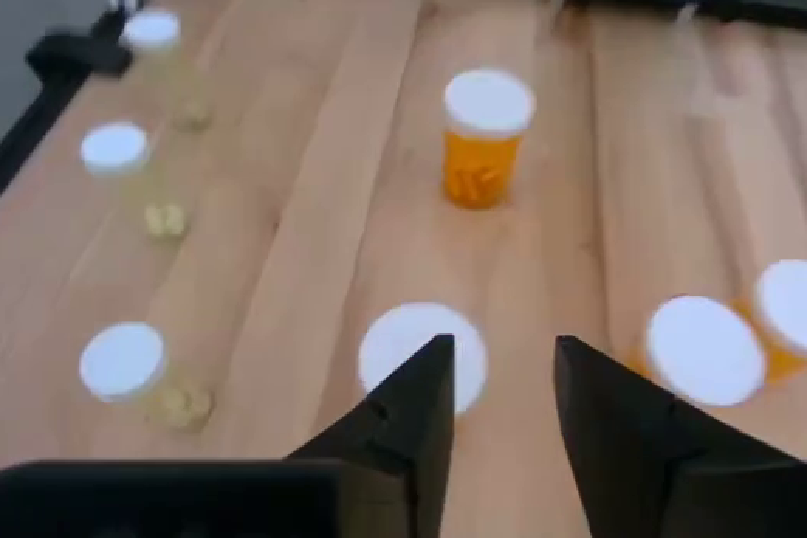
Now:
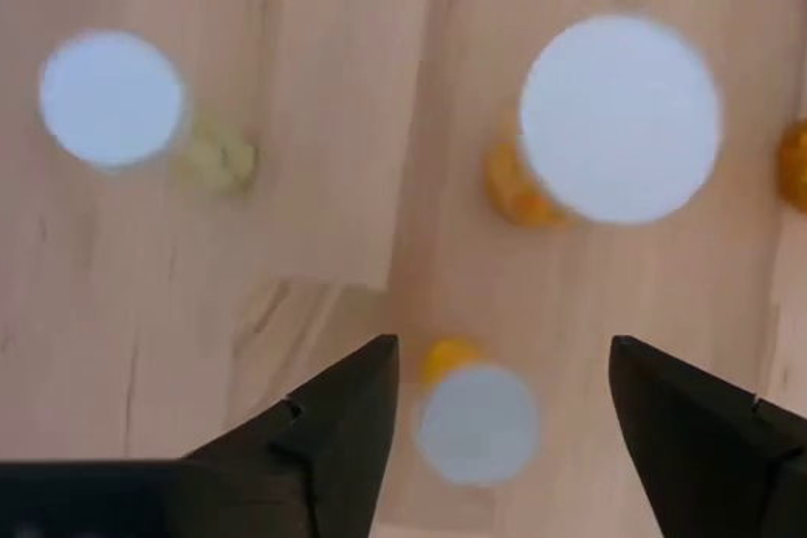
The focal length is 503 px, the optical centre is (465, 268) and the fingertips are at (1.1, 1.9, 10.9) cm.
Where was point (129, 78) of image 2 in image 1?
[135, 344]
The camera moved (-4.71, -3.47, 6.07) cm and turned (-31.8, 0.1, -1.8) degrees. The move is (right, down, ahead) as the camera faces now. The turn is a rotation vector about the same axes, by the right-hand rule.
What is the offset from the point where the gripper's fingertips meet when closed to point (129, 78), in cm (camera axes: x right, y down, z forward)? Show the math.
Same point in image 1: (135, 344)
Lens distortion: small
Corrected for the turn = (135, 344) rotated by (31.8, -0.1, 1.8) degrees = (109, 40)
Disparity in y = 40 - 78 = -38 px
Pixels from centre = 40 - 268 = -228 px
Depth = (focal length * move down - pixels from centre * move ahead) / disparity = (503 * (-3.47) - (-228) * 6.07) / (-38) = (-1745.41 - (-1383.96)) / (-38) = -361.45 / (-38) = 9.5 cm
Right of the camera = (x - centre x) * depth / focal length = (129 - 465) * 9.5 / 503 = -6.3 cm
Down from the camera = (y - centre y) * depth / focal length = (78 - 268) * 9.5 / 503 = -3.6 cm
Offset = (right, down, depth) - fingertips = (-6.3, -3.6, 9.5) - (1.1, 1.9, 10.9) = (-7.4, -5.5, -1.4) cm
Between the fingers? no
